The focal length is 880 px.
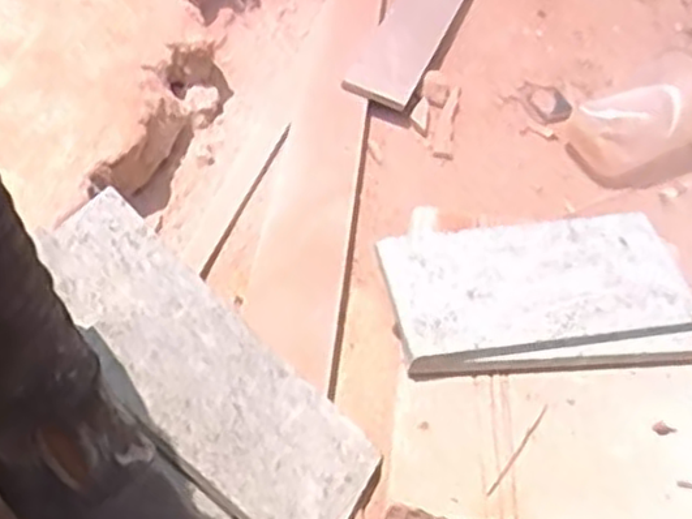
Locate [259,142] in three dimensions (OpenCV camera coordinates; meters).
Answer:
(-0.075, -0.102, 0.763)

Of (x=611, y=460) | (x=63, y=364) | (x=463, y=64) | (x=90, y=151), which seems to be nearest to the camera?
(x=63, y=364)

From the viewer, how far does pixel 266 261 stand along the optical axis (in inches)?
26.91

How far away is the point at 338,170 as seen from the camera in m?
0.75

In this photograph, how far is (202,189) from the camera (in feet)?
2.39

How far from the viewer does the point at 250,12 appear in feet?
2.88

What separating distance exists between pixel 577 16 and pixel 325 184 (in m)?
0.38

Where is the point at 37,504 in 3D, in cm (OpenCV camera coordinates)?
(-13.5, 10.7, 38.2)

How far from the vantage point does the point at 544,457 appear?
1.746ft

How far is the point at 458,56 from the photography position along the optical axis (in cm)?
87.0

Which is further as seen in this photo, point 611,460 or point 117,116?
point 117,116

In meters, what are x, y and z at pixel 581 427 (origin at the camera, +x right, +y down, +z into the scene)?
(0.146, 0.104, 0.547)

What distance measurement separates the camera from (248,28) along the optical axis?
2.840 ft

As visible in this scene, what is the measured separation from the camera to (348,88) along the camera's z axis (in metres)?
0.80

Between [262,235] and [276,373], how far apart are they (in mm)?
160

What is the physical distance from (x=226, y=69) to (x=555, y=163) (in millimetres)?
320

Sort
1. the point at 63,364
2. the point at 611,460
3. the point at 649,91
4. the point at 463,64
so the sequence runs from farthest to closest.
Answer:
1. the point at 463,64
2. the point at 649,91
3. the point at 611,460
4. the point at 63,364

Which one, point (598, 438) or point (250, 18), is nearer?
point (598, 438)

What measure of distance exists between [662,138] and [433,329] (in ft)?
1.11

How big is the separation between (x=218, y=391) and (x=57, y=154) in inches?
9.25

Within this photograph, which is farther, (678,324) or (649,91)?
(649,91)

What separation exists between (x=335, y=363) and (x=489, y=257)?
0.14 m

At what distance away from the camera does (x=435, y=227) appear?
0.62m
